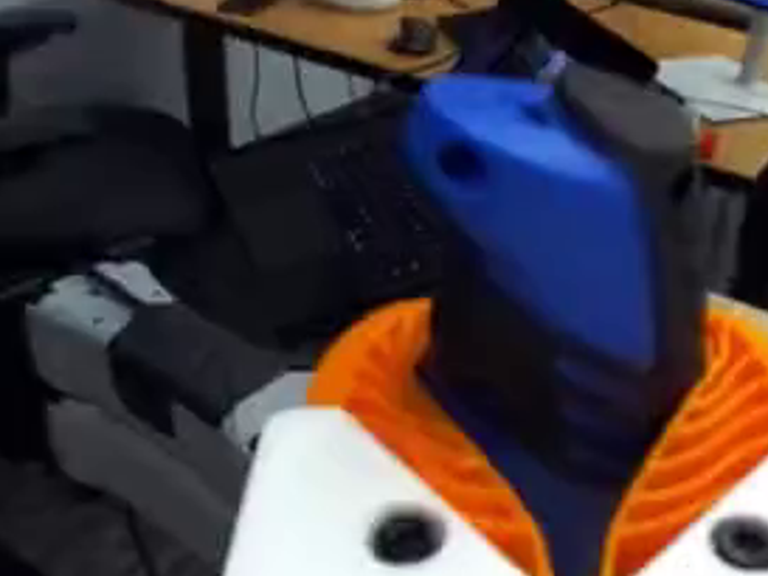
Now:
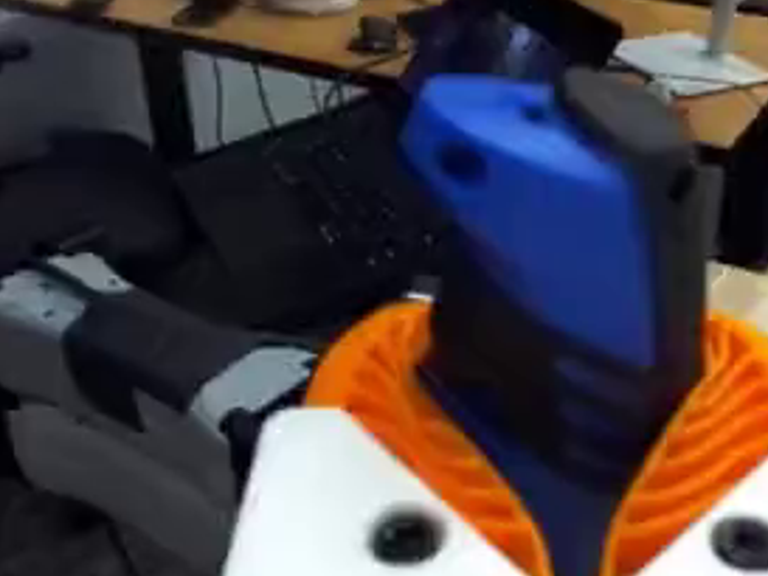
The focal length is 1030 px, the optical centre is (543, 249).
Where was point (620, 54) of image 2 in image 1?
[658, 79]
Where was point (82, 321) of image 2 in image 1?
[128, 332]
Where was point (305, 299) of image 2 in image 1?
[327, 303]
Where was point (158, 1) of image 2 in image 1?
out of view
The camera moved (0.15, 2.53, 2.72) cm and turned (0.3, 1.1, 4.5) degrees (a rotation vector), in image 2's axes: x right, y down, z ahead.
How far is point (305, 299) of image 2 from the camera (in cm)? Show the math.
In image 1: (327, 303)
Lens distortion: small
With the camera's turn undone = (327, 303) rotated by (-0.3, -1.1, -4.5) degrees = (311, 326)
Disparity in y = 326 - 299 = 27 px
Pixels from centre = 326 - 249 = 77 px
Depth = (focal length * move down - pixels from centre * move ahead) / disparity = (1030 * 2.53 - 77 * 2.72) / 27 = (2605.9 - 209.44) / 27 = 2396.46 / 27 = 88.8 cm
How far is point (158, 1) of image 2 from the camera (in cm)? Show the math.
In image 1: out of view, so can't triangulate
Estimated depth: about 194.5 cm
